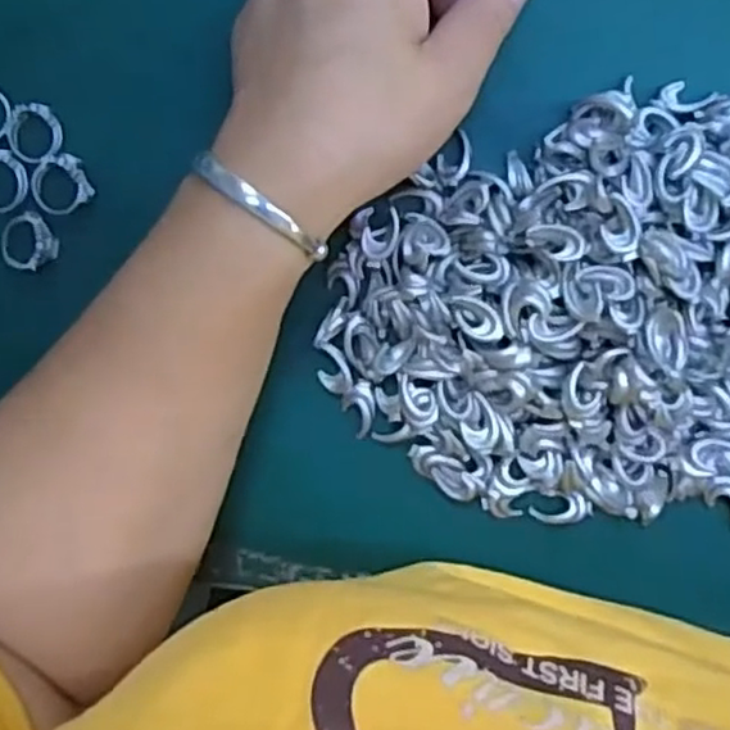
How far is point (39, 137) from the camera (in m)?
0.31
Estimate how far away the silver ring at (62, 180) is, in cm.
31.2
